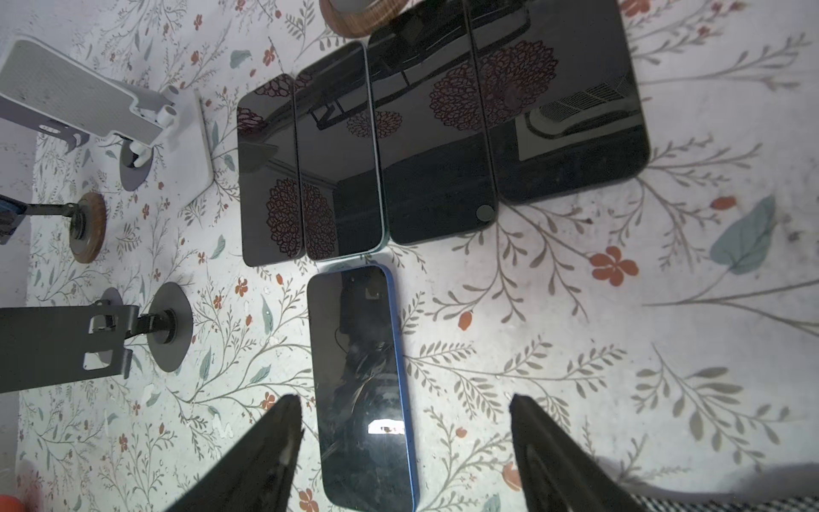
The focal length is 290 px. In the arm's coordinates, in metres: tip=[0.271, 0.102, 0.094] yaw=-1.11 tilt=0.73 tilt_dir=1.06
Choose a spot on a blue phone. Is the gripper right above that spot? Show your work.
Blue phone: at (363, 385)
Where the gripper would land: (467, 356)
Gap right in the image ~ -0.069 m
Gap up in the image ~ -0.022 m
Image right, in the arm's axes = (cos(yaw), sin(yaw)) = (cos(-1.11), sin(-1.11)) = (0.445, -0.896)
Image up, in the arm's axes = (-sin(yaw), cos(yaw)) = (0.896, 0.445)
Move = gap right * image right + gap up * image up = -0.069 * (0.445, -0.896) + (-0.022) * (0.896, 0.445) = (-0.050, 0.052) m
Target = tip + move = (0.271, 0.102) + (-0.050, 0.052) = (0.221, 0.154) m
Distance to move = sqrt((-0.050)**2 + 0.052**2) = 0.072 m
Lined up (within 0.02 m)? 0.072 >= 0.02, so no
